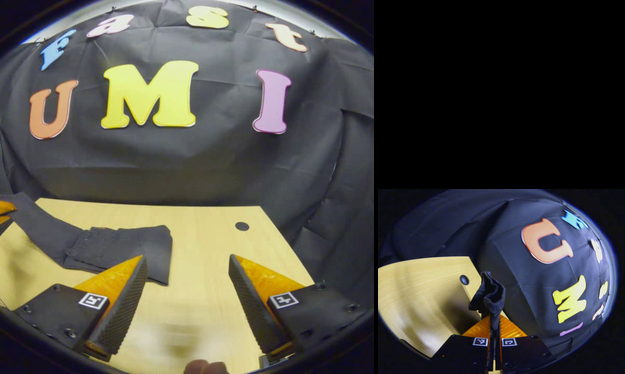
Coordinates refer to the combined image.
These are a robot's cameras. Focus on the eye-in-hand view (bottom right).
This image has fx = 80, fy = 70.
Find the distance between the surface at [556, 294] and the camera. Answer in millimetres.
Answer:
432 millimeters
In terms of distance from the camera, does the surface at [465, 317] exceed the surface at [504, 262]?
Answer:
no
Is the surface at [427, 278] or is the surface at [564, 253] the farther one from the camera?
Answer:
the surface at [564, 253]
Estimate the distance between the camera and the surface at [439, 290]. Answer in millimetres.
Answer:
206 millimeters
